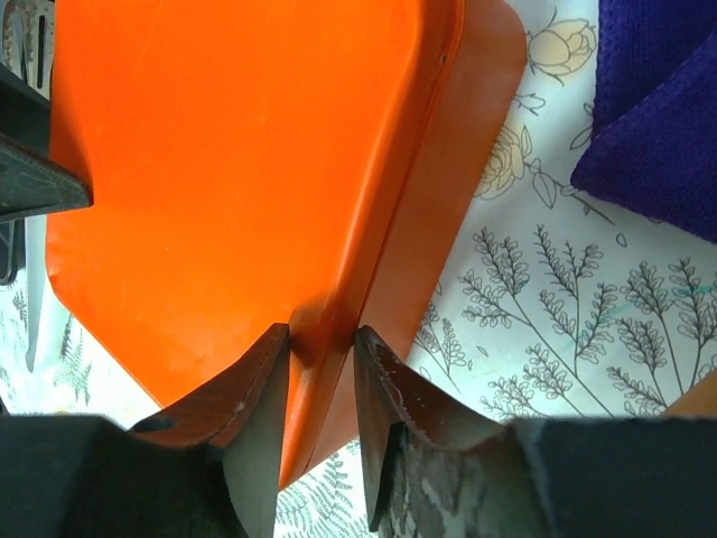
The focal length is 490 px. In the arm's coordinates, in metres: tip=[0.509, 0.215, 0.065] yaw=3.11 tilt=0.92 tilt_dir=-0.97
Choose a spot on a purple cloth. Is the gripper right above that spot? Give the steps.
Purple cloth: at (687, 159)
Going straight down, the gripper lands at: (321, 334)
Offset right in the image: about 0.085 m
Offset up in the image: about 0.052 m
Image right, in the arm's axes = (cos(yaw), sin(yaw)) = (cos(3.11), sin(3.11)) = (-1.000, 0.032)
Image up, in the arm's axes = (-sin(yaw), cos(yaw)) = (-0.032, -1.000)
Move = offset right * image right + offset up * image up = 0.085 * (-1.000, 0.032) + 0.052 * (-0.032, -1.000) = (-0.087, -0.049) m
Goal = tip + move = (0.509, 0.215) + (-0.087, -0.049) = (0.422, 0.166) m
Length of the move = sqrt((-0.087)^2 + (-0.049)^2) = 0.100 m
Lined up (within 0.02 m)? 0.100 >= 0.02, so no
